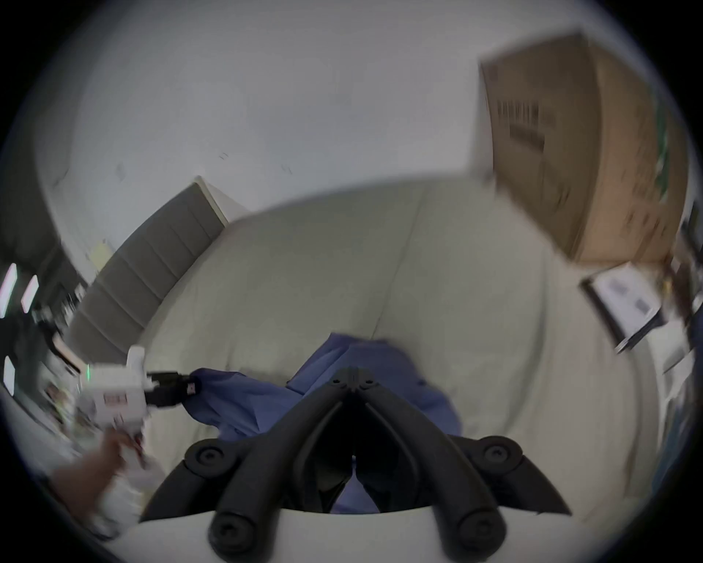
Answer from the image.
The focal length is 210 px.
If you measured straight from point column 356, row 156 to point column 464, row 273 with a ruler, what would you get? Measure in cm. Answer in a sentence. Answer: Going straight from point column 356, row 156 to point column 464, row 273 covers 71.0cm.
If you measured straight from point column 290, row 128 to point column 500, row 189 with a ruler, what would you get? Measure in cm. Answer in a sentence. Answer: Going straight from point column 290, row 128 to point column 500, row 189 covers 86.6cm.
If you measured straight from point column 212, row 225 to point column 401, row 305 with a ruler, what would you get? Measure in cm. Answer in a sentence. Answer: Going straight from point column 212, row 225 to point column 401, row 305 covers 122.5cm.
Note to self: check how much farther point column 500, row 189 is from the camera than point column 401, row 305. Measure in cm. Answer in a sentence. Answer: Compared with point column 401, row 305, point column 500, row 189 is farther from the lens by 17.3cm.
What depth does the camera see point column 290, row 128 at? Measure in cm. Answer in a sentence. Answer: Along the camera's viewing axis, point column 290, row 128 is 73.3cm out.
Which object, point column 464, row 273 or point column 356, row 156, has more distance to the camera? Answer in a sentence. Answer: Of the two, point column 464, row 273 and point column 356, row 156, the farther is point column 356, row 156.
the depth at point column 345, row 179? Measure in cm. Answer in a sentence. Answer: The estimated depth of point column 345, row 179 from the camera is 88.3cm.
